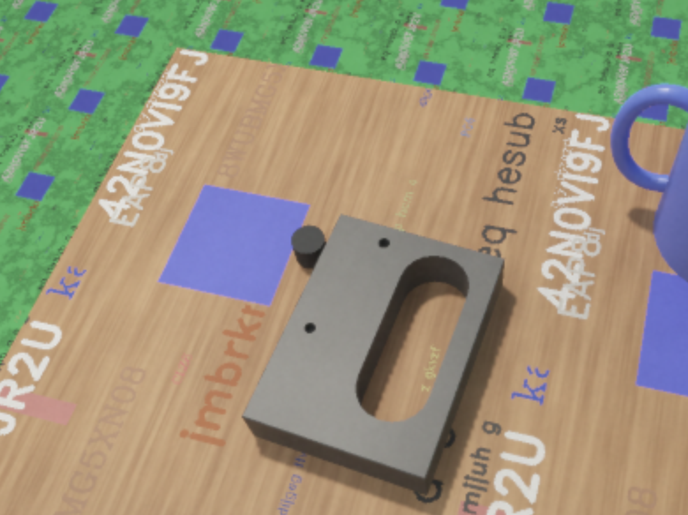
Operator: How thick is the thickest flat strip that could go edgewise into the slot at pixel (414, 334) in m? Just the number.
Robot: 0.038
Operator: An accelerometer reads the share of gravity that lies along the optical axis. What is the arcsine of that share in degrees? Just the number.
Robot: 57
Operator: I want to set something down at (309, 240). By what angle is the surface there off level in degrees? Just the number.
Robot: 1
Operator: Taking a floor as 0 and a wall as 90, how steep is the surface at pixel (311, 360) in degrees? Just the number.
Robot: 0
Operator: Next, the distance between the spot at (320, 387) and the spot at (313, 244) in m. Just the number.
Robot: 0.095
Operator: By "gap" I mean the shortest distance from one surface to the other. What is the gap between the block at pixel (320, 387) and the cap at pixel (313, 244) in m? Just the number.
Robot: 0.006
